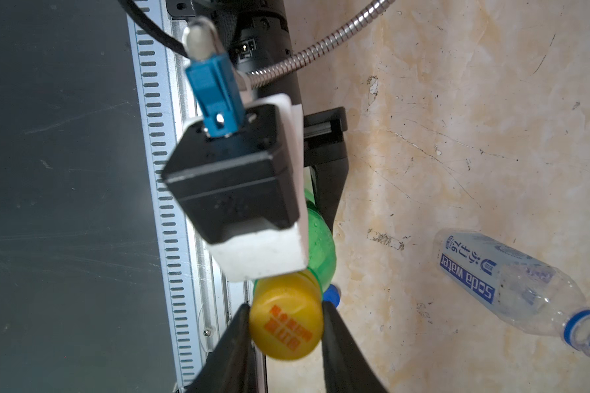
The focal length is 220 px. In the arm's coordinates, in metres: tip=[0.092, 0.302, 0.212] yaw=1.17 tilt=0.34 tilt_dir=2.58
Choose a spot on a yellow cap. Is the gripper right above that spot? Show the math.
Yellow cap: at (285, 328)
Where the gripper would land: (288, 318)
Gap right in the image ≈ -0.002 m
Gap up in the image ≈ 0.006 m, ignoring height (the point only appears below the landing spot because of the viewpoint)
Image right, in the arm's axes = (cos(yaw), sin(yaw)) = (cos(1.17), sin(1.17)) = (0.390, 0.921)
Image up, in the arm's axes = (-sin(yaw), cos(yaw)) = (-0.921, 0.390)
Move = gap right · image right + gap up · image up = -0.002 · (0.390, 0.921) + 0.006 · (-0.921, 0.390) = (-0.006, 0.000) m
New position = tip + move = (0.092, 0.302) + (-0.006, 0.000) = (0.086, 0.302) m
Distance to move = √((-0.006)² + 0.000²) = 0.006 m
Lined up (within 0.02 m)? 0.006 < 0.02, so yes
